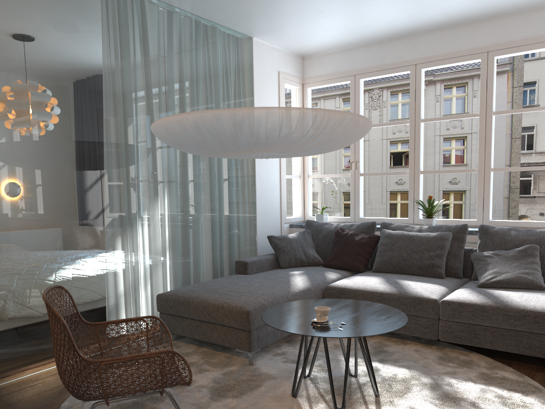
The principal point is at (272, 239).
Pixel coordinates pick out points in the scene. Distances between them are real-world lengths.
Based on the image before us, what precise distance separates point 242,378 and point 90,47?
2.58 m

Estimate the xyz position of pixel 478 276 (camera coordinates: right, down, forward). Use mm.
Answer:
(1653, 290, 3773)

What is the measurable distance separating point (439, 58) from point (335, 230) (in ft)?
6.57

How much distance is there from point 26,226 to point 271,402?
196cm

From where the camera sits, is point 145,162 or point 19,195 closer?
point 19,195

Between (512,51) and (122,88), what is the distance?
347cm

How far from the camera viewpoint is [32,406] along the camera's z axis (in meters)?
2.71

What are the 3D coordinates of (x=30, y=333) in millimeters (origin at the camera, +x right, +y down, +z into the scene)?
(-1626, 628, 3158)

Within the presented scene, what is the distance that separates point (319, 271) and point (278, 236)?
642 mm

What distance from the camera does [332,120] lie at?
2.62m

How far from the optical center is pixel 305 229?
511 centimetres

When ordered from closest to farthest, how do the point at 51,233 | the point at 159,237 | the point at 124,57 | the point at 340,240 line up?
the point at 51,233 → the point at 124,57 → the point at 159,237 → the point at 340,240

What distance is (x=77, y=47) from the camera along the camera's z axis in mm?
3334

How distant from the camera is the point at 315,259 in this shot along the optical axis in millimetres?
4726

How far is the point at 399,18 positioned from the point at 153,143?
2.58 meters

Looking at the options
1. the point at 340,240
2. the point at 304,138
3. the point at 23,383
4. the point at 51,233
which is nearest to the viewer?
the point at 304,138

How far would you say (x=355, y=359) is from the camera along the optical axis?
2954mm

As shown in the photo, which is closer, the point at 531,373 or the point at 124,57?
the point at 531,373

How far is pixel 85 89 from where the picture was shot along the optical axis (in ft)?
11.1

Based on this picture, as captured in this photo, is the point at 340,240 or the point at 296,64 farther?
the point at 296,64

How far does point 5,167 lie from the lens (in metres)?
2.98

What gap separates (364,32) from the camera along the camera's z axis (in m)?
4.77

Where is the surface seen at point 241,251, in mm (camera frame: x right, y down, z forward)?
(-318, 116, 4898)
